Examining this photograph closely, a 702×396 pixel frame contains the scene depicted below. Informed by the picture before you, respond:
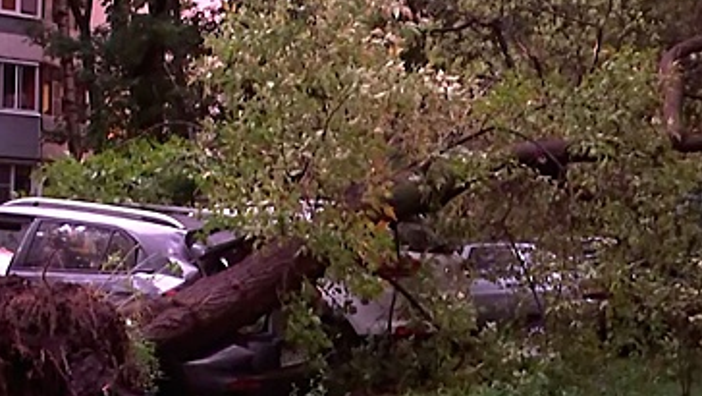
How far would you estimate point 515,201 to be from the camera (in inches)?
484

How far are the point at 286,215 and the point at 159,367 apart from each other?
1.46 m

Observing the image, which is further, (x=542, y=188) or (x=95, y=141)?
(x=95, y=141)

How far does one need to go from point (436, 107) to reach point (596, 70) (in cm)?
229

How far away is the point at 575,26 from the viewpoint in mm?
13392

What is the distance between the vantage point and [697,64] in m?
13.4

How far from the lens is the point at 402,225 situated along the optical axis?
39.0 ft

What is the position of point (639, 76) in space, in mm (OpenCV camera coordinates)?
(2219, -938, 11607)

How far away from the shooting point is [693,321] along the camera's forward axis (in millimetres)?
12156

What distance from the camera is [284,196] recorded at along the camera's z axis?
1029 centimetres

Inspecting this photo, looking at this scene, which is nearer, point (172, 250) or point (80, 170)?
point (172, 250)

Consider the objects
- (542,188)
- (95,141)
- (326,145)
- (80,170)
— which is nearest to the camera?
(326,145)

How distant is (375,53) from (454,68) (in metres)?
1.49

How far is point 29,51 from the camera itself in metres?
40.0

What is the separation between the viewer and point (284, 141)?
10.4m

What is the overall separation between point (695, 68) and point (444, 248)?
10.1 ft

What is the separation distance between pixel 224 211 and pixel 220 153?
66 centimetres

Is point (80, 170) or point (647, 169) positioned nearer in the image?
point (647, 169)

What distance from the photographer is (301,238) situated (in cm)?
1047

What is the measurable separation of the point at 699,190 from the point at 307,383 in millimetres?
3912

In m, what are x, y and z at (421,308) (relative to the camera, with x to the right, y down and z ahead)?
(0.55, 0.86, 11.69)

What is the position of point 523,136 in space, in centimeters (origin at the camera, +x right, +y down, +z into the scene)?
(135, -48, 1172)

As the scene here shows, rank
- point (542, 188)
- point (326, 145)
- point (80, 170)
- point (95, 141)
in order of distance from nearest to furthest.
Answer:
point (326, 145), point (542, 188), point (80, 170), point (95, 141)
